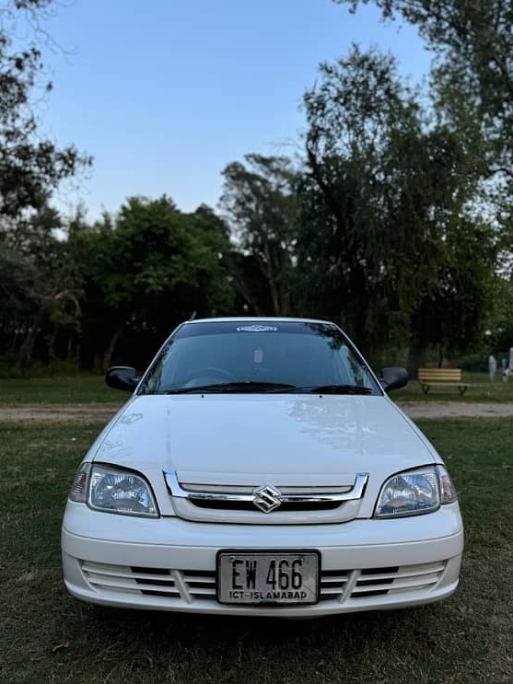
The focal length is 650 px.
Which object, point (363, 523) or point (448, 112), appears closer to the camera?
point (363, 523)

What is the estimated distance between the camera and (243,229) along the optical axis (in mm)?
45466

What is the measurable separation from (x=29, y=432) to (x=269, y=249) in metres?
36.8

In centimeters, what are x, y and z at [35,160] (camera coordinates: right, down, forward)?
(-558, -458, 1661)

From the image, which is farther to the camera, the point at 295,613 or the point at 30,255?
the point at 30,255

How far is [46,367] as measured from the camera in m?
30.0

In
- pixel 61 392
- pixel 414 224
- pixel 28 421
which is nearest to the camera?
pixel 28 421

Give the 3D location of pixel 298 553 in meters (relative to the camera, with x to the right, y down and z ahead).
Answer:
(0.16, 0.78, 2.40)

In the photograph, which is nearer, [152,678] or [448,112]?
[152,678]

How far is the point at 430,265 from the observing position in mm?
14765

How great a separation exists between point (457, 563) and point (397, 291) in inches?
499

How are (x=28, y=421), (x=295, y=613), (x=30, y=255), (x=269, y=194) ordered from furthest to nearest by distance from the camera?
(x=269, y=194) → (x=30, y=255) → (x=28, y=421) → (x=295, y=613)

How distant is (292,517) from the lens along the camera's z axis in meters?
2.49

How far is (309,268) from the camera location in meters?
17.0

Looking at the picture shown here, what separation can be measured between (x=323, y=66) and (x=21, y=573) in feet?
47.0

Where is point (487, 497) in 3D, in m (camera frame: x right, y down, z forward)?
(1.87, 1.26, 5.28)

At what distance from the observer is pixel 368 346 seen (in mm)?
16037

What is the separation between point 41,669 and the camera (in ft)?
8.44

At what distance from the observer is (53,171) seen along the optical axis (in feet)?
55.2

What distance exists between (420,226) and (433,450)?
40.2 feet

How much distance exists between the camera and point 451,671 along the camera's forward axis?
8.43 ft

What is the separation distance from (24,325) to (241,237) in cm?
1950

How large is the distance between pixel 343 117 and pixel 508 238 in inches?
224
